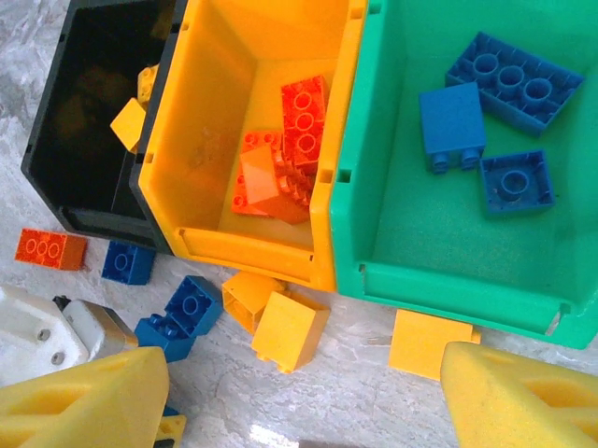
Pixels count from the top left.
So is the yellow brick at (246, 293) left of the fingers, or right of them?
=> left
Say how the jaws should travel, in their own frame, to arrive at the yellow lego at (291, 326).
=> 6 millimeters left, 77 millimeters down and 103 millimeters forward
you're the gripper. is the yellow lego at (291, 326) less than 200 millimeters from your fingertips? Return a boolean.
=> true
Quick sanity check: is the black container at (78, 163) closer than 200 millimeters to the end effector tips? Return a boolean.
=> false
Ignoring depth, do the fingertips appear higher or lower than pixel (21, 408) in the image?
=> higher
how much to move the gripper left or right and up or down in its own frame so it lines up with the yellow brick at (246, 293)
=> 36 millimeters left and 72 millimeters down
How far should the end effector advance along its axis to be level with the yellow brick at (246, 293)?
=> 129 millimeters
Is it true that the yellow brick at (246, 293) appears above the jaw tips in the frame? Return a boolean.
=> true
